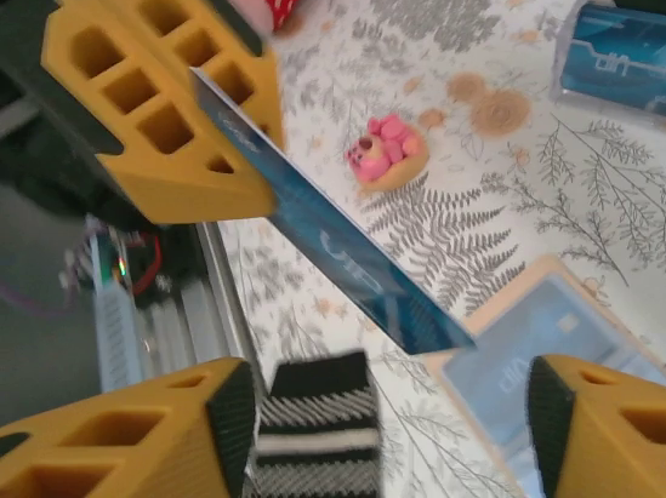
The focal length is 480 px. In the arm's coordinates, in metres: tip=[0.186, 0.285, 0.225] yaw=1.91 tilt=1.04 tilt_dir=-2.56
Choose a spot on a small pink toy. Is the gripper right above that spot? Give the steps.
Small pink toy: pixel (386, 148)
Where the gripper would land: (531, 447)
Gap right in the image ≈ -0.073 m
Gap up in the image ≈ 0.200 m
Image right, in the arm's axes = (cos(yaw), sin(yaw)) = (cos(1.91), sin(1.91)) = (-0.333, 0.943)
Image up, in the arm's axes = (-sin(yaw), cos(yaw)) = (-0.943, -0.333)
Move = gap right * image right + gap up * image up = -0.073 * (-0.333, 0.943) + 0.200 * (-0.943, -0.333) = (-0.164, -0.135) m
Target = tip + move = (0.186, 0.285) + (-0.164, -0.135) = (0.022, 0.150) m
Distance to move = sqrt((-0.164)^2 + (-0.135)^2) = 0.212 m
Lined up (within 0.02 m)? 0.212 >= 0.02, so no
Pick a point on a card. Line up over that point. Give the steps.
Card: pixel (570, 341)
Where the gripper would land: (531, 447)
Gap right in the image ≈ 0.031 m
Gap up in the image ≈ 0.054 m
Image right, in the arm's axes = (cos(yaw), sin(yaw)) = (cos(1.91), sin(1.91)) = (-0.333, 0.943)
Image up, in the arm's axes = (-sin(yaw), cos(yaw)) = (-0.943, -0.333)
Move = gap right * image right + gap up * image up = 0.031 * (-0.333, 0.943) + 0.054 * (-0.943, -0.333) = (-0.061, 0.011) m
Target = tip + move = (0.186, 0.285) + (-0.061, 0.011) = (0.125, 0.296) m
Distance to move = sqrt((-0.061)^2 + 0.011^2) = 0.062 m
Lined up already (within 0.02 m)? 0.062 >= 0.02, so no
